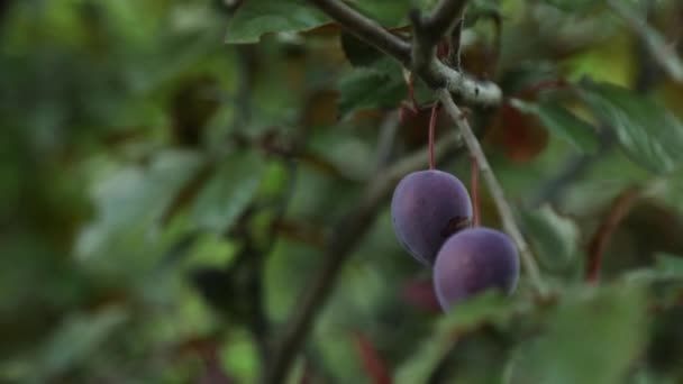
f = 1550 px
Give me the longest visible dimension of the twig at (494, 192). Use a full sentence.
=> The object referred to as the twig at (494, 192) is roughly 64 mm long.
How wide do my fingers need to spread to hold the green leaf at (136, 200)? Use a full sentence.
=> Width-wise, the green leaf at (136, 200) comes in at 32 mm.
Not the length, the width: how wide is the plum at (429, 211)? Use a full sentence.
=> From the image, the width of the plum at (429, 211) is estimated at 27 mm.
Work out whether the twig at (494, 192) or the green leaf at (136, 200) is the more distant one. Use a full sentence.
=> Between the twig at (494, 192) and the green leaf at (136, 200), the more distant from the lens is the green leaf.
